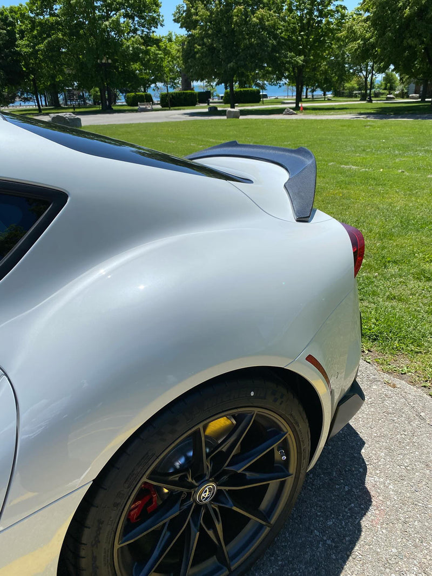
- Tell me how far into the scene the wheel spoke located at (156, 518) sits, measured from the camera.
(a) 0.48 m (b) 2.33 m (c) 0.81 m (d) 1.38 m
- d
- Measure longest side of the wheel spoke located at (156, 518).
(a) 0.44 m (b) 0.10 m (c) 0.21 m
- c
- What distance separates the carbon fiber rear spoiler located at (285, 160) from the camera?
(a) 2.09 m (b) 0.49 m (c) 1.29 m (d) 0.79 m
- a
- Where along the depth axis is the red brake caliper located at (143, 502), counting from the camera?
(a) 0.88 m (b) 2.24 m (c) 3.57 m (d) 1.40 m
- d
